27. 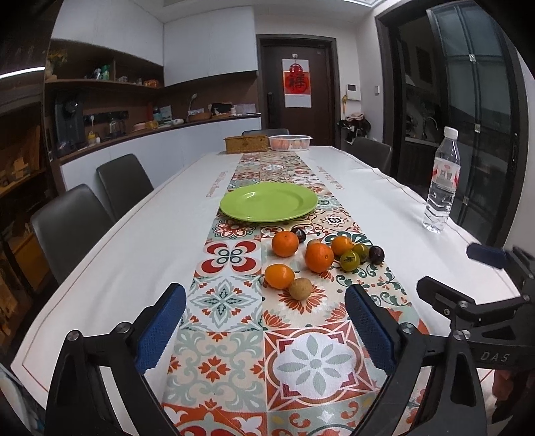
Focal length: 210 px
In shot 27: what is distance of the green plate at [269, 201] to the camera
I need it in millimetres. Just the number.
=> 487
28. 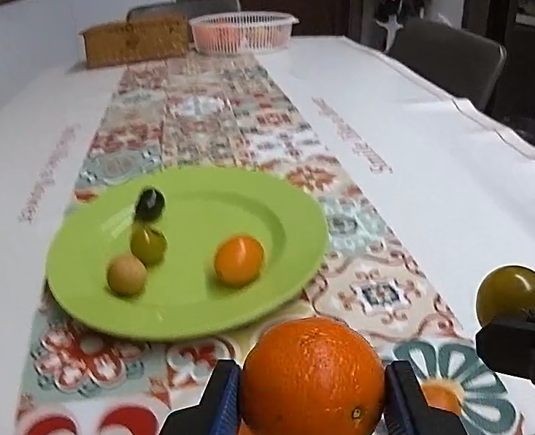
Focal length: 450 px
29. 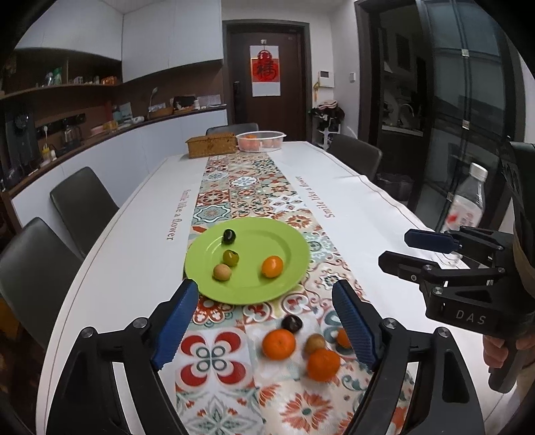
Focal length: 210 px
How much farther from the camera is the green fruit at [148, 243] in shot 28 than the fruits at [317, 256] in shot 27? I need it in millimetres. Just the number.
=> 63
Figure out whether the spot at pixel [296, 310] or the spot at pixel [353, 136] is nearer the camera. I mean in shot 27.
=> spot at pixel [296, 310]
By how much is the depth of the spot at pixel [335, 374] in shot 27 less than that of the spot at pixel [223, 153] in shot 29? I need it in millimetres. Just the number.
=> 869
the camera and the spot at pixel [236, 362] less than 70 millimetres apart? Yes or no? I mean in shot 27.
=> No.
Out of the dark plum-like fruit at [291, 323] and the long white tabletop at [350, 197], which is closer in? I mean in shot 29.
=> dark plum-like fruit
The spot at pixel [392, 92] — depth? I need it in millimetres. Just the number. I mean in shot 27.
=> 1421
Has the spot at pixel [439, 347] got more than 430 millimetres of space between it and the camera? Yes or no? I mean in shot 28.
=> No.
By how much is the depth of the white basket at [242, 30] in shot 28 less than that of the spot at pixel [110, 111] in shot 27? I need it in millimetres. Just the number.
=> 216
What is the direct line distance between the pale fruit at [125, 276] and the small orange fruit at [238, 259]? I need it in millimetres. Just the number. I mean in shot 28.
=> 79
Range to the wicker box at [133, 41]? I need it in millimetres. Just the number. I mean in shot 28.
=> 988
